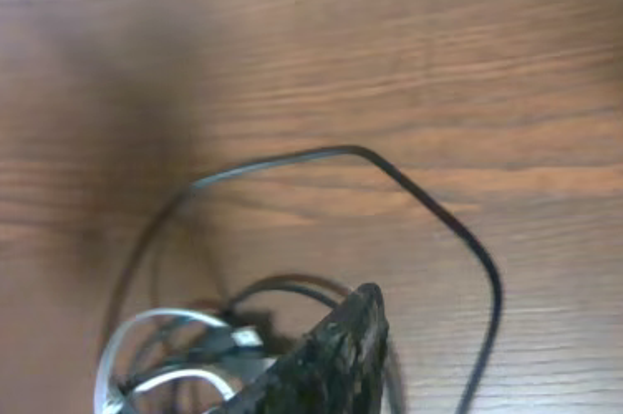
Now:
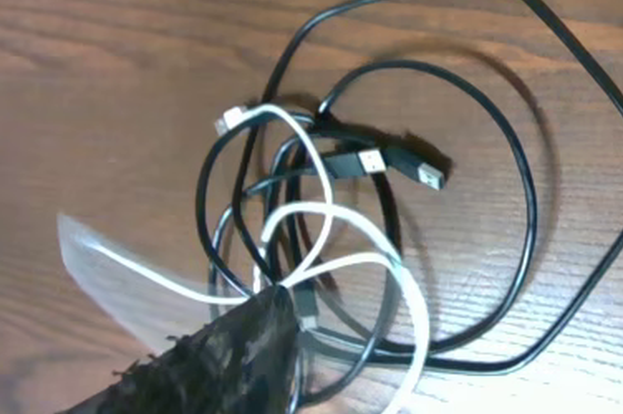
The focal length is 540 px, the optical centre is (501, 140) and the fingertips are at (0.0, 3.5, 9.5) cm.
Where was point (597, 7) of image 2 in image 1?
[485, 155]
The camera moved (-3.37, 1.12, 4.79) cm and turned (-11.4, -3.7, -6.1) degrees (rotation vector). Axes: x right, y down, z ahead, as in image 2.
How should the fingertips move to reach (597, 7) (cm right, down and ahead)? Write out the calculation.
Match in image 1: (485, 155)
Lens distortion: small
Without the rotation = (485, 155) rotated by (11.4, 3.7, 6.1) degrees = (524, 47)
Shift in x = 524 - 597 = -73 px
Pixels from centre = 524 - 501 = 23 px
Depth = (focal length * move right - pixels from centre * move ahead) / shift = (540 * (-3.37) - 23 * 4.79) / (-73) = (-1819.8 - 110.17) / (-73) = -1929.97 / (-73) = 26.4 cm
Right of the camera = (x - centre x) * depth / focal length = (597 - 501) * 26.4 / 540 = 4.7 cm
Down from the camera = (y - centre y) * depth / focal length = (7 - 140) * 26.4 / 540 = -6.5 cm
Offset = (right, down, depth) - fingertips = (4.7, -6.5, 26.4) - (0.0, 3.5, 9.5) = (4.7, -10.0, 16.9) cm
Would closing now pinch that exact spot? no
